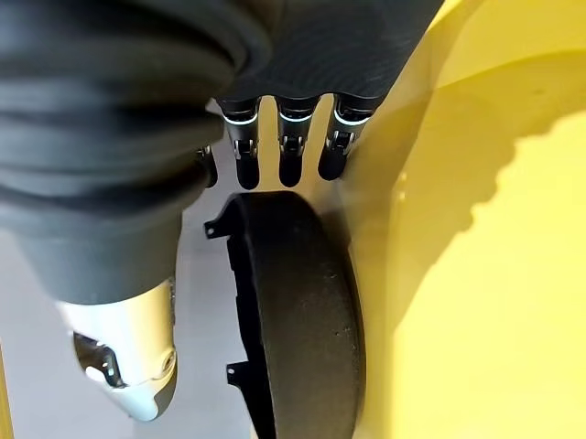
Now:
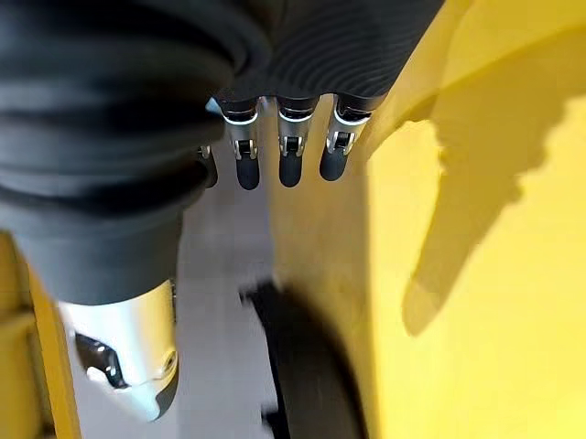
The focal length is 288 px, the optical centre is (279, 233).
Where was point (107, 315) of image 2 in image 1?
on the gripper
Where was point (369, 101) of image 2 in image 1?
on the gripper
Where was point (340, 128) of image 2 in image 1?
on the gripper
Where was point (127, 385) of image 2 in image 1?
on the gripper
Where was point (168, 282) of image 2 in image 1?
on the gripper
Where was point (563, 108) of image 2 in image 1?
out of view
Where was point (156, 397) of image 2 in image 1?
on the gripper
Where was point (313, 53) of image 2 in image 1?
on the gripper
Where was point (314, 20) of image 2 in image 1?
on the gripper
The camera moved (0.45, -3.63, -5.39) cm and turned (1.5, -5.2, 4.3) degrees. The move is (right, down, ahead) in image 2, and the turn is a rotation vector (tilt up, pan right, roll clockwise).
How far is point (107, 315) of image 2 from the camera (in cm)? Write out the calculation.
Match in image 1: it moves with the camera, so can't triangulate
Depth ≈ 7.2 cm
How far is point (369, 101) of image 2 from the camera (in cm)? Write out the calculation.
Match in image 1: it moves with the camera, so can't triangulate
Depth ≈ 10.6 cm
